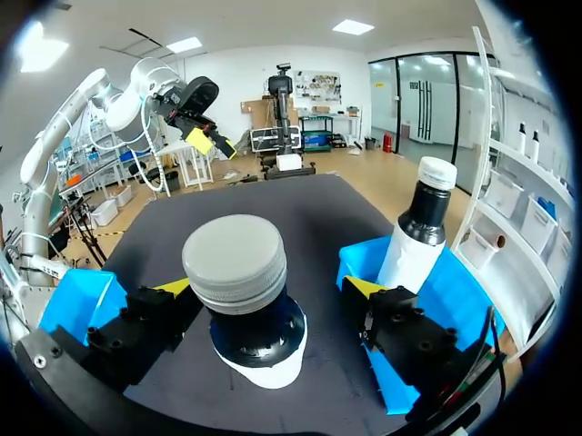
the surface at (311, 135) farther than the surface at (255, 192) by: 10 feet.
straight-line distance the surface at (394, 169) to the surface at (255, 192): 10 feet.
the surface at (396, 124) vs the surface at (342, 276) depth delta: 10 feet.
